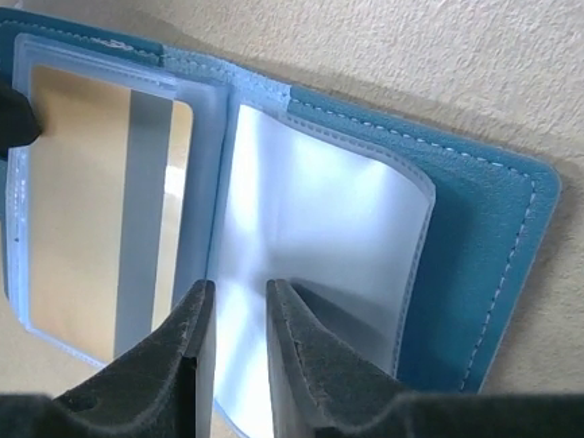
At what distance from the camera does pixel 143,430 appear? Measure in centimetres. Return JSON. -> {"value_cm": 5.1}
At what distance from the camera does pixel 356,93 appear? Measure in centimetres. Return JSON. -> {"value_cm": 13.1}
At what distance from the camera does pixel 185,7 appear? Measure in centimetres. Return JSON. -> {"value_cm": 15.2}
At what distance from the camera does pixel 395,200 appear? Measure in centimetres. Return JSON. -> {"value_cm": 12.5}
